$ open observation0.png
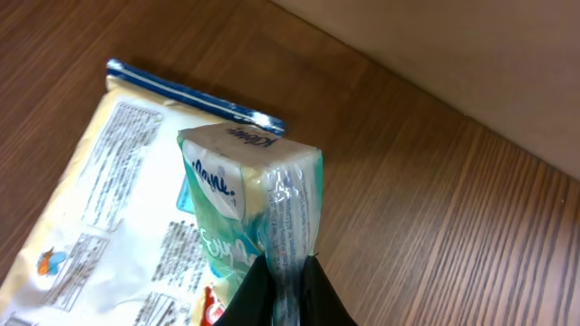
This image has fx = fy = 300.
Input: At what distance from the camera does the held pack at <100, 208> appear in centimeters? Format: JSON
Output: {"estimate_cm": 19.6}
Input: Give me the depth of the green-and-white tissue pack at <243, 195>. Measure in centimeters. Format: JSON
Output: {"estimate_cm": 8.6}
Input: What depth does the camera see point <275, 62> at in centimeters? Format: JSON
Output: {"estimate_cm": 25.5}
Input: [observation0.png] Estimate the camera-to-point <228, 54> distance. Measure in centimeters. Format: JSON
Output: {"estimate_cm": 25.0}
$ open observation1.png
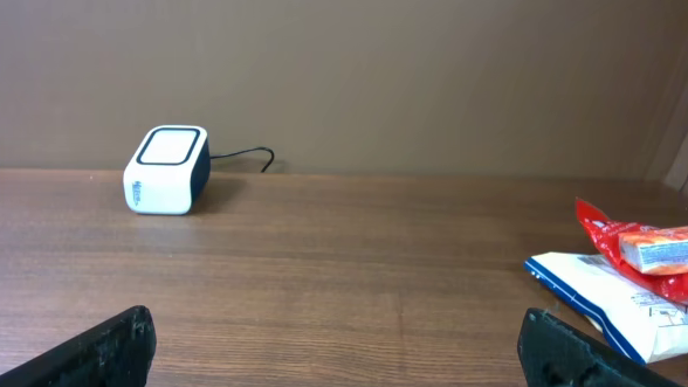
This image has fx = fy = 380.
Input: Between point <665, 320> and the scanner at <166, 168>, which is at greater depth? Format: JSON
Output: {"estimate": "scanner at <166, 168>"}
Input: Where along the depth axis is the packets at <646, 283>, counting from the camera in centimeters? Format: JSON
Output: {"estimate_cm": 32.2}
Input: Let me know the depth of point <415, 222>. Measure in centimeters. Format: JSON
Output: {"estimate_cm": 50.2}
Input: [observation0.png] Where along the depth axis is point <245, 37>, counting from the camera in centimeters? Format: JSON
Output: {"estimate_cm": 25.5}
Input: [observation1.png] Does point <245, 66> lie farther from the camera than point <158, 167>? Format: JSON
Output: {"estimate": true}
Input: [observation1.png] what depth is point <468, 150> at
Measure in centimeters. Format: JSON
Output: {"estimate_cm": 63.3}
